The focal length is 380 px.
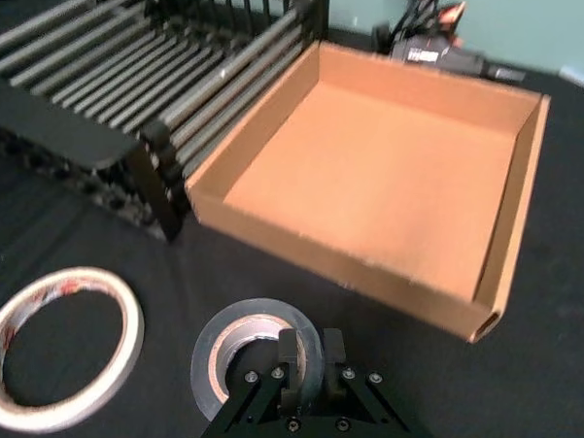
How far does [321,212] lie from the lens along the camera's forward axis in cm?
28.2

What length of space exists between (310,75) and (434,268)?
215mm

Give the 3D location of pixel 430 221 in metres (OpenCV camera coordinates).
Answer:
(0.100, 0.002, 0.273)

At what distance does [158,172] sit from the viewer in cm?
24.6

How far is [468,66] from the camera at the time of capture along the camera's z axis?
356 mm

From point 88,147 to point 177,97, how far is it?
0.592 feet

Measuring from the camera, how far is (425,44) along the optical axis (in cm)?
36.1

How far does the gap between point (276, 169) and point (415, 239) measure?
122 mm

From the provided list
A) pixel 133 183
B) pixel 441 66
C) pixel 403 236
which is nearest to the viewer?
pixel 133 183

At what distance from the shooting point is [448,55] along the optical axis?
359 millimetres

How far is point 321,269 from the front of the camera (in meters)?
0.244

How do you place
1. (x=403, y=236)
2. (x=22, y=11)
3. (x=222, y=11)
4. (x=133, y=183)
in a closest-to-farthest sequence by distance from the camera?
(x=133, y=183) → (x=403, y=236) → (x=222, y=11) → (x=22, y=11)

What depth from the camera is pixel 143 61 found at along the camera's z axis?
1.320 ft

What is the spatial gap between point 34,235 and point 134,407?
160 mm

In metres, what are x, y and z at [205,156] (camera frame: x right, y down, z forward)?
(-0.062, -0.045, 0.278)

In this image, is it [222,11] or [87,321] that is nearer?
[87,321]

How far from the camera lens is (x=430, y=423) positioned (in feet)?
0.635

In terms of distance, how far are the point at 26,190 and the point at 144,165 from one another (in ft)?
0.544

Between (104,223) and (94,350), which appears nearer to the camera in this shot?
(94,350)

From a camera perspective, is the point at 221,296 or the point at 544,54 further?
the point at 544,54

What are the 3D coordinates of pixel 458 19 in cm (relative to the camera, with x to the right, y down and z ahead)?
(15.6, -18.8, 35.7)

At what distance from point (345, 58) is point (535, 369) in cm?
28.6

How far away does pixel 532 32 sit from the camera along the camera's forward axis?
1.186 feet
